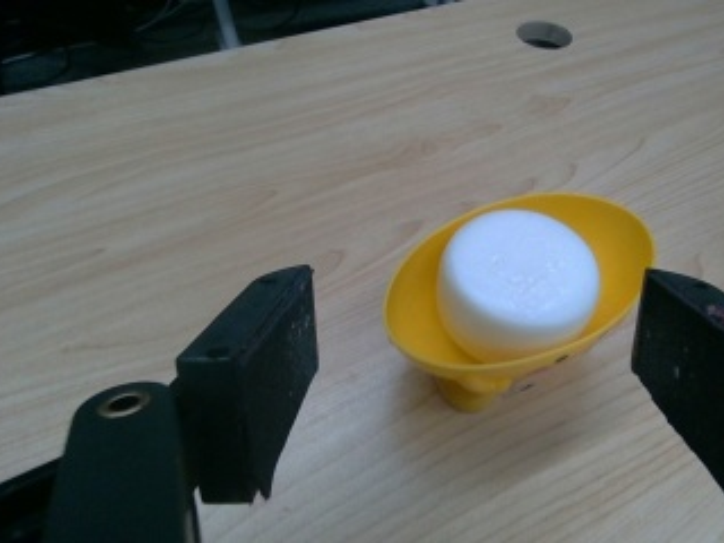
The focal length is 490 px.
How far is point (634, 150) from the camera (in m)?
0.34
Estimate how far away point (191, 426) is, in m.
0.07
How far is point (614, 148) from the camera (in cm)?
34.3
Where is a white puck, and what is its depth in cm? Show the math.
Location: (519, 281)
Endpoints: (440, 283), (600, 283)
Size in the image = 600 - 440 = 160 px
Physical size ≈ 6.3 cm
Distance = focal length × physical size / size in the image = 490 × 6.3 / 160 = 19.3 cm
